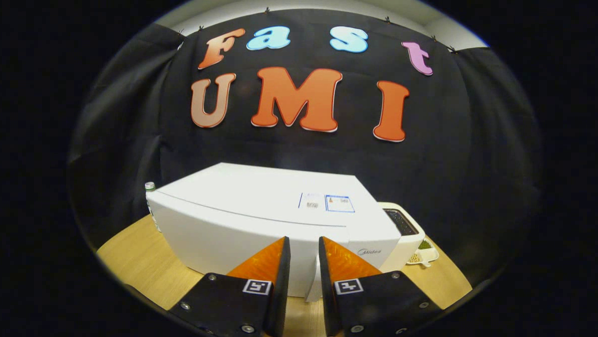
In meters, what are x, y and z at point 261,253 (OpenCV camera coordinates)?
(-0.030, 0.076, 0.110)

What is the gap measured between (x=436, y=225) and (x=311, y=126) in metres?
0.989

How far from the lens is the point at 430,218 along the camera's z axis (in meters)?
0.667

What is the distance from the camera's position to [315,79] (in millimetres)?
571

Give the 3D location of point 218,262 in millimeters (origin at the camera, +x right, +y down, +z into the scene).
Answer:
(-129, 167, 194)

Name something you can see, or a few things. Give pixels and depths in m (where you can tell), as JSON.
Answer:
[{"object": "small white dish", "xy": [423, 255], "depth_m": 0.312}, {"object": "bottle cap", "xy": [150, 186]}, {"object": "smaller cream appliance", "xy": [403, 229], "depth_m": 0.278}, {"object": "handle", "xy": [313, 282]}, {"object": "wooden table", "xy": [138, 265]}]

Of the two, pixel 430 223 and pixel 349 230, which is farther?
pixel 430 223

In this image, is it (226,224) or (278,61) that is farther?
(278,61)

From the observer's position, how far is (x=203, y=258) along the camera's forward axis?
0.653 ft

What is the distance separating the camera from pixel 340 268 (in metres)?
0.087

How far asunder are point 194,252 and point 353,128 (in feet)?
2.196

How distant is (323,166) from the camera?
67.5cm

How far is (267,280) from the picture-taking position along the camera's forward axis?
0.076 m

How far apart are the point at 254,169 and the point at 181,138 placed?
690 millimetres

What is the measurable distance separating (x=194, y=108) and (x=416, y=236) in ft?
3.423

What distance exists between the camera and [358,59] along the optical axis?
0.522 m

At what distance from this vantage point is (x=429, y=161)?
0.597m

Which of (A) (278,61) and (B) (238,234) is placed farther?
(A) (278,61)
